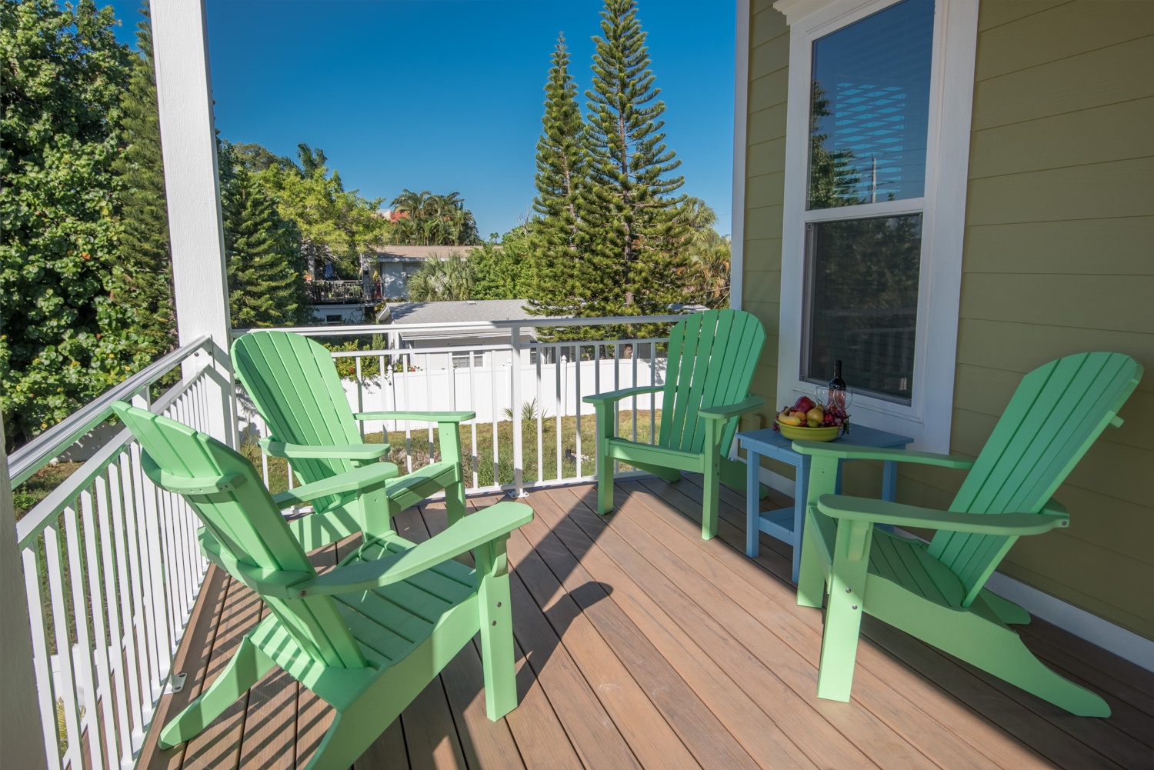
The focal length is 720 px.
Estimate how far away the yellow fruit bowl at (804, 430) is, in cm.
278.1
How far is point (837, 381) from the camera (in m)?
2.970
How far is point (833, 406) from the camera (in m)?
3.043
